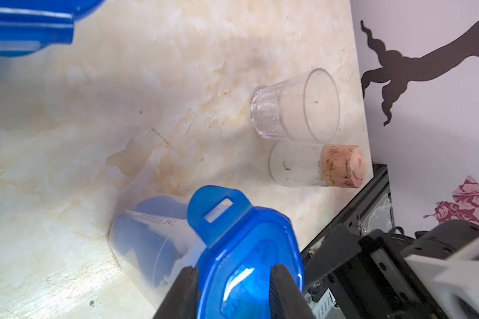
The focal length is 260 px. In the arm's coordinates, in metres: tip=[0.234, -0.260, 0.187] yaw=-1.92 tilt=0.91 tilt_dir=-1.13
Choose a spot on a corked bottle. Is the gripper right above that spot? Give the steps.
Corked bottle: pixel (303, 164)
Where the gripper would land: (99, 220)
Gap right in the picture ≈ 0.226 m
Gap up in the picture ≈ 0.047 m
Picture right, in the arm's axes = (cos(yaw), sin(yaw)) = (cos(-1.92), sin(-1.92)) = (-0.342, -0.940)
Picture up, in the arm's axes = (-sin(yaw), cos(yaw)) = (0.940, -0.342)
Move = gap right * picture right + gap up * picture up = 0.226 * (-0.342, -0.940) + 0.047 * (0.940, -0.342) = (-0.033, -0.229) m
Target = tip + move = (0.234, -0.260) + (-0.033, -0.229) = (0.201, -0.489) m
Distance to move = sqrt((-0.033)^2 + (-0.229)^2) = 0.231 m
Lined up (within 0.02 m)? 0.231 >= 0.02, so no
